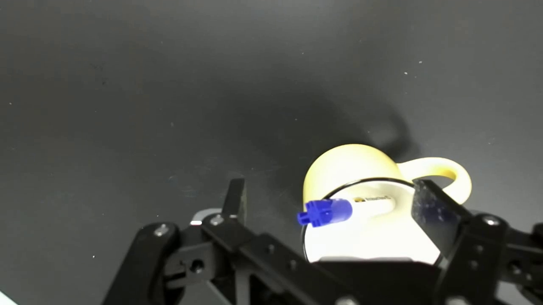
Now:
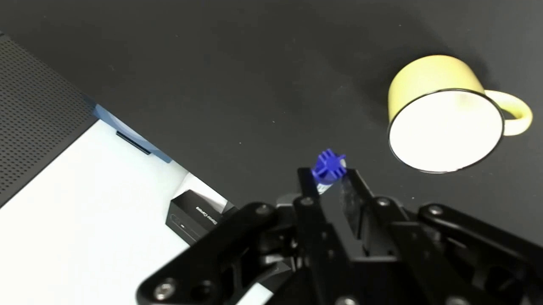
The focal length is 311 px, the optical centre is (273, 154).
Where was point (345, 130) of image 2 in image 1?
hidden
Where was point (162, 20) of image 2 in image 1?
out of view
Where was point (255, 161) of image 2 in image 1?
hidden
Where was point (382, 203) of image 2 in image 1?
on the gripper
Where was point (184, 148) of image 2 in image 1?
[6, 262]
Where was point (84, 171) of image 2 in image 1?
out of view
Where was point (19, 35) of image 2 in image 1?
out of view
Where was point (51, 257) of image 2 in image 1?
out of view
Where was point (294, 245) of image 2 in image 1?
on the gripper
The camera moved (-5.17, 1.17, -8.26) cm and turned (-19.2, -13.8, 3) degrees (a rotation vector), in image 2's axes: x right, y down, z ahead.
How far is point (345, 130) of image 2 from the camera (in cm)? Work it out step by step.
In image 1: hidden, so can't triangulate
Depth: about 41.0 cm
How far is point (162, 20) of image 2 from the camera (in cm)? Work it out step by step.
In image 1: out of view, so can't triangulate
Depth: about 36.8 cm
